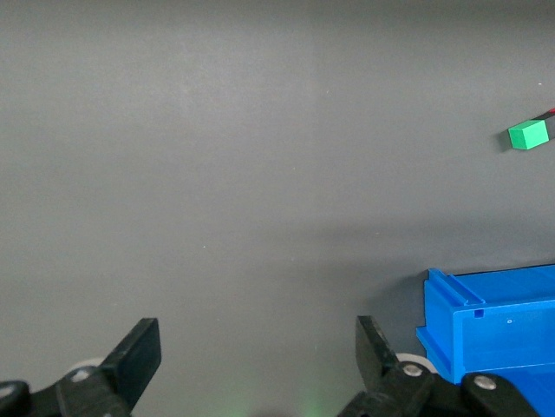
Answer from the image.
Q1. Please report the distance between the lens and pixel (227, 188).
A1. 582 millimeters

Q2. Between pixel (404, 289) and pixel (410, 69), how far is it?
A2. 382 millimeters

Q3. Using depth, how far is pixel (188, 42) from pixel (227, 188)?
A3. 244 millimeters

